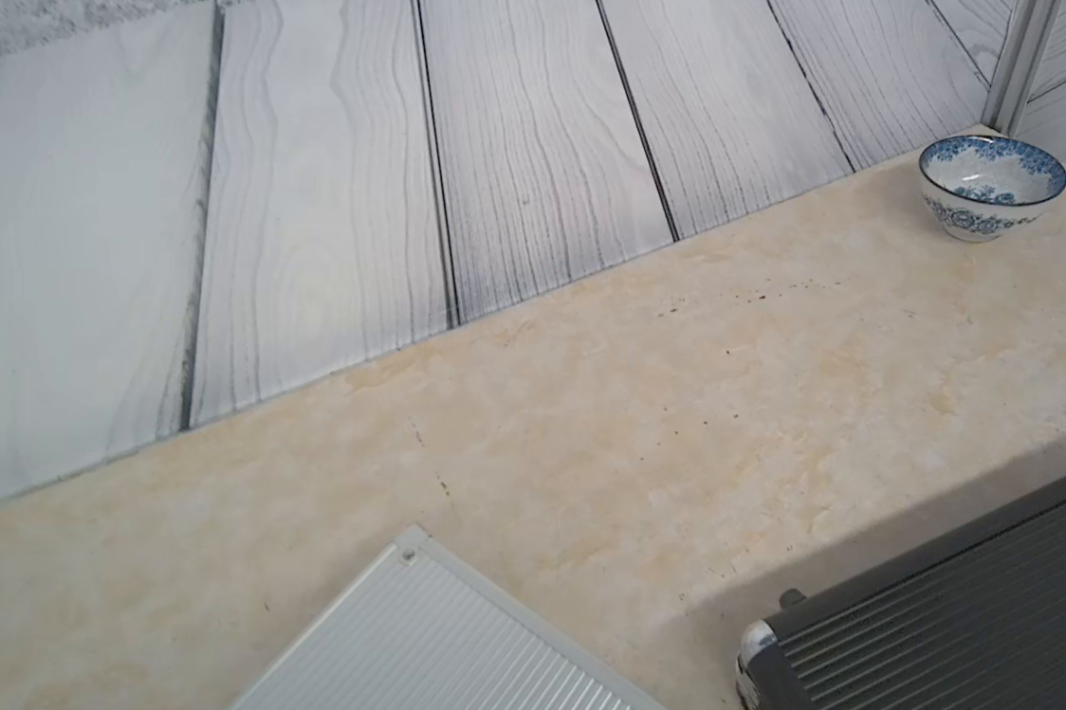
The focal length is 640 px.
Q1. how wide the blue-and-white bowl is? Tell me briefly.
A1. Best guess: 11.8 cm.

